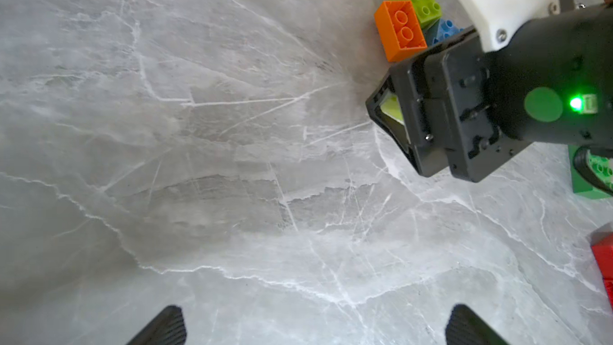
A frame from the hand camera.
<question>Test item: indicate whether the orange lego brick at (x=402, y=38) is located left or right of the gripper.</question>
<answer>right</answer>
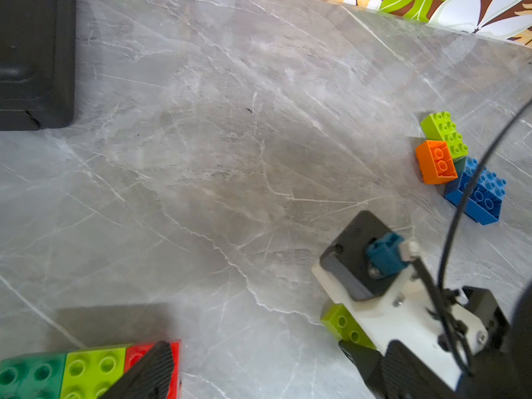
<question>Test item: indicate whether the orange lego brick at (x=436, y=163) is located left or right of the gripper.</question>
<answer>right</answer>
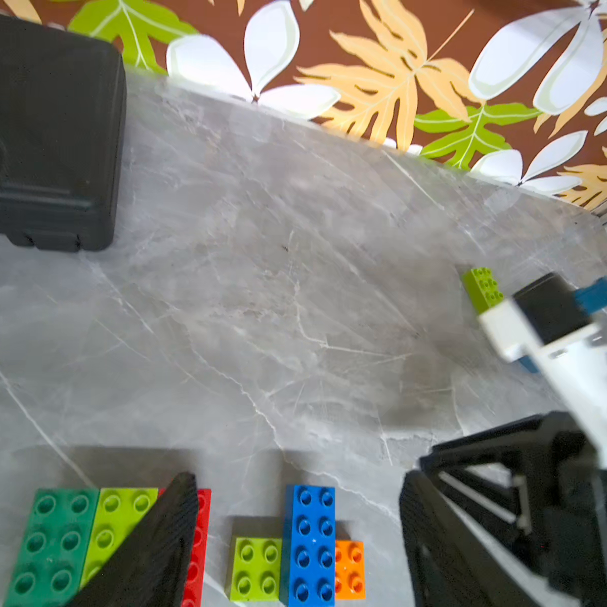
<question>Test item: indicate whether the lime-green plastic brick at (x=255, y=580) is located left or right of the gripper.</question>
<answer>left</answer>
